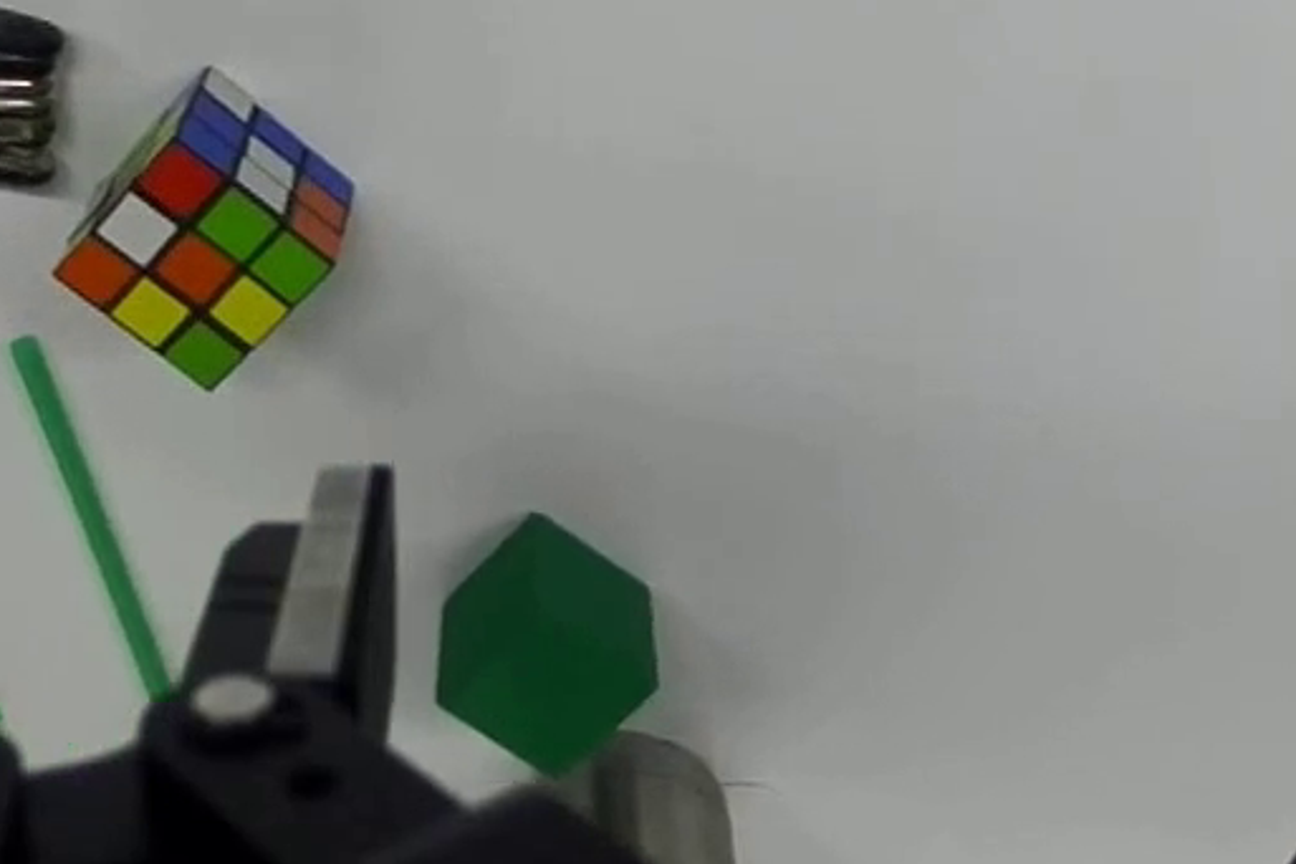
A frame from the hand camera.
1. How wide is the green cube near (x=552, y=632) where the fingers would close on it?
Approx. 7.0 centimetres.
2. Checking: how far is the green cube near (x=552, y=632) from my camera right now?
Approx. 55.5 centimetres.
